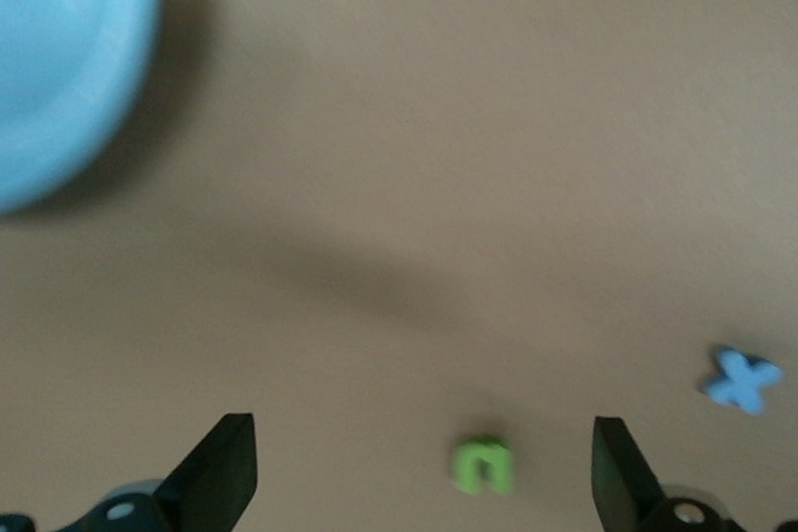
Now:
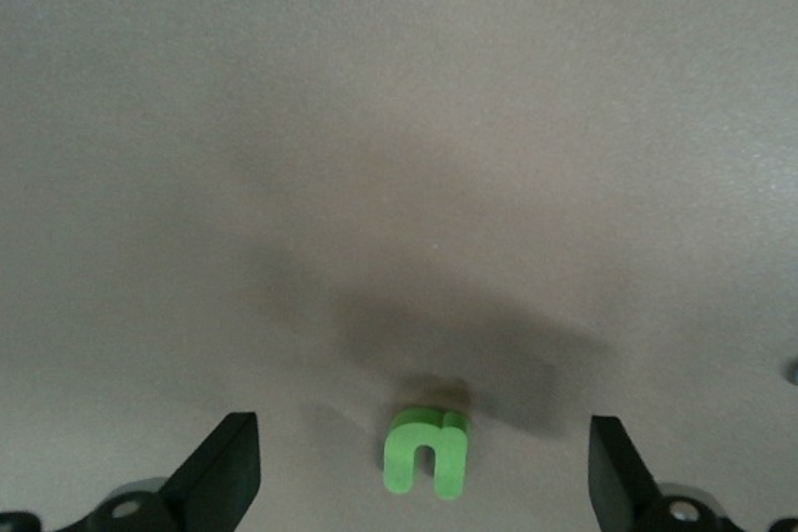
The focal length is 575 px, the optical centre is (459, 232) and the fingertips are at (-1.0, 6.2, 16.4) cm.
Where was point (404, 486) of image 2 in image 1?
[471, 490]
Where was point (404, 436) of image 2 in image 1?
[463, 453]
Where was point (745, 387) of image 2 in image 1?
[672, 394]
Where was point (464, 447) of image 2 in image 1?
[507, 457]
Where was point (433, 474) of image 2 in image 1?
[490, 479]
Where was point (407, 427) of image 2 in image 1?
[464, 447]
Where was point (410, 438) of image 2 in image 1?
[467, 454]
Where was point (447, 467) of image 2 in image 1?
[497, 472]
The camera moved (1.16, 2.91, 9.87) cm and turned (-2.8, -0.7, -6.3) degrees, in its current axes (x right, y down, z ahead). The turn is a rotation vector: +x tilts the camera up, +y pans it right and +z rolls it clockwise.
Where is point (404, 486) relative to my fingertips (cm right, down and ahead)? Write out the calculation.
Same point in image 1: (471, 490)
Lens distortion: small
With the camera's turn undone = (471, 490) rotated by (2.8, 0.7, 6.3) degrees = (451, 457)
Disparity in x = 451 - 404 = 47 px
Pixels from centre = 451 - 459 = -8 px
Depth = (focal length * move right - pixels from centre * move ahead) / disparity = (575 * 1.16 - (-8) * 9.87) / 47 = (667 - (-78.96)) / 47 = 745.96 / 47 = 15.9 cm
Right of the camera = (x - centre x) * depth / focal length = (404 - 459) * 15.9 / 575 = -1.5 cm
Down from the camera = (y - centre y) * depth / focal length = (486 - 232) * 15.9 / 575 = 7.0 cm
Offset = (right, down, depth) - fingertips = (-1.5, 7.0, 15.9) - (-1.0, 6.2, 16.4) = (-0.5, 0.8, -0.5) cm
If I closed now, would that point be between the fingertips? yes
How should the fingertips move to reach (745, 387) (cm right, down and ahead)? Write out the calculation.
Same point in image 1: (672, 394)
Lens distortion: small
With the camera's turn undone = (672, 394) rotated by (2.8, 0.7, 6.3) degrees = (660, 387)
Disparity in x = 660 - 745 = -85 px
Pixels from centre = 660 - 459 = 201 px
Depth = (focal length * move right - pixels from centre * move ahead) / disparity = (575 * 1.16 - 201 * 9.87) / (-85) = (667 - 1983.87) / (-85) = -1316.87 / (-85) = 15.5 cm
Right of the camera = (x - centre x) * depth / focal length = (745 - 459) * 15.5 / 575 = 7.7 cm
Down from the camera = (y - centre y) * depth / focal length = (387 - 232) * 15.5 / 575 = 4.2 cm
Offset = (right, down, depth) - fingertips = (7.7, 4.2, 15.5) - (-1.0, 6.2, 16.4) = (8.7, -2.0, -0.9) cm
If I closed now, would that point be between the fingertips? no
